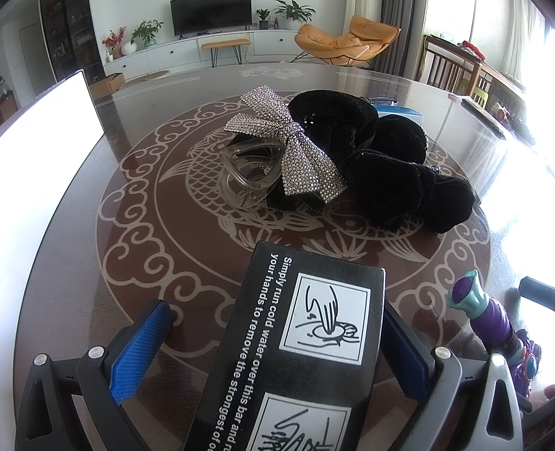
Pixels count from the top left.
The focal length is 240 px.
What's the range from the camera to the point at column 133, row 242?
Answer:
5.4in
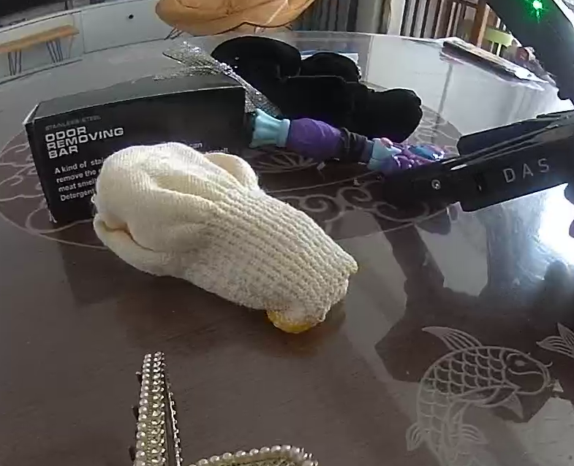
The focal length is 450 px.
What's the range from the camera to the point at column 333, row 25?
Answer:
104.5in
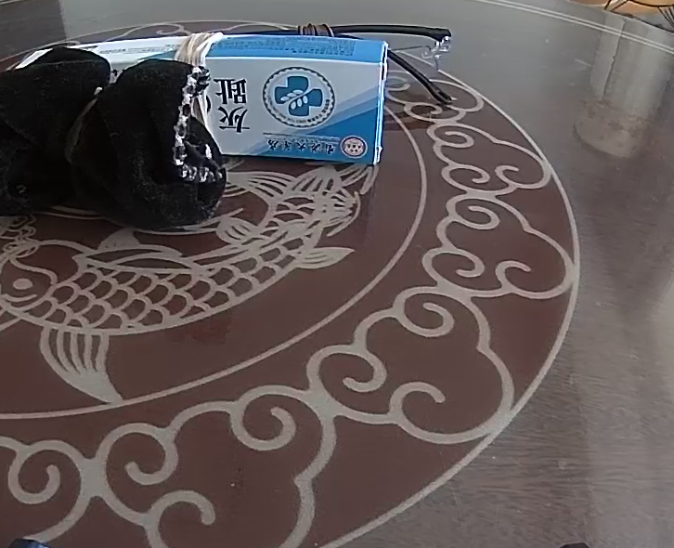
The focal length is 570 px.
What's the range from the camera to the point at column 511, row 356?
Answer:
6.0in
